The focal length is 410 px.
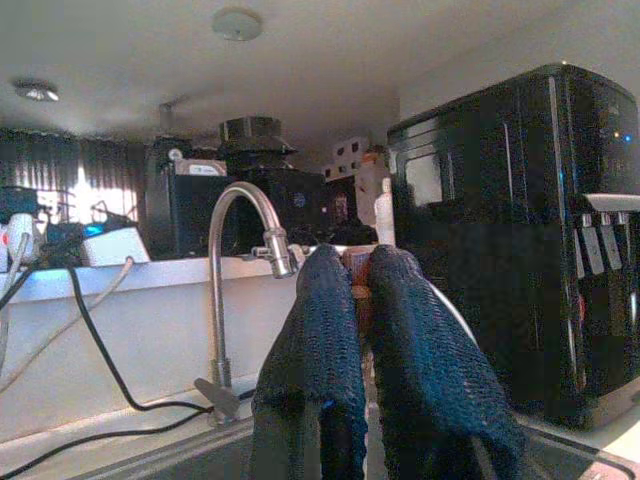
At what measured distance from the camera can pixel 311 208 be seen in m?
0.784

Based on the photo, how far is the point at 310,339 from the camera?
0.215ft

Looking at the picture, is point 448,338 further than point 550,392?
No

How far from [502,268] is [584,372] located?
156mm

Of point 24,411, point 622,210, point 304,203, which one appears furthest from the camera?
point 304,203

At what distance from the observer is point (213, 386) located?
533mm

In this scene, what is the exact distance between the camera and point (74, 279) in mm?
468

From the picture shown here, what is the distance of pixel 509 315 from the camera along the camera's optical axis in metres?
0.550

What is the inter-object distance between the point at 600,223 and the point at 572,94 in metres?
0.176

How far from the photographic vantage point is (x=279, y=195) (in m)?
0.737

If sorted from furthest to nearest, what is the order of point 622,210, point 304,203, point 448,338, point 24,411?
point 304,203
point 622,210
point 24,411
point 448,338

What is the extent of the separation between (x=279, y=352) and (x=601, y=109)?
2.113ft

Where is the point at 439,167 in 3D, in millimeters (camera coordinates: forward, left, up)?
(625, -179, 113)

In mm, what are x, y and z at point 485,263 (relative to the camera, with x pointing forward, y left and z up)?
(575, -230, -32)

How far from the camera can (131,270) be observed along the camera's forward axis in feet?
1.765

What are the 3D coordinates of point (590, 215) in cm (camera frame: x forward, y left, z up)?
(51.7, -34.3, 3.3)

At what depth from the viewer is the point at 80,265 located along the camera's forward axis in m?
0.508

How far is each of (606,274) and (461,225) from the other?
0.656 feet

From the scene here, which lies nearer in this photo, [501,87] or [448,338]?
[448,338]

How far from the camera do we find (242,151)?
2.617 ft

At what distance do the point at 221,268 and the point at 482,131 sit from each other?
426 mm

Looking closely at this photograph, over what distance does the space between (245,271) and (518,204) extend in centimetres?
40.9
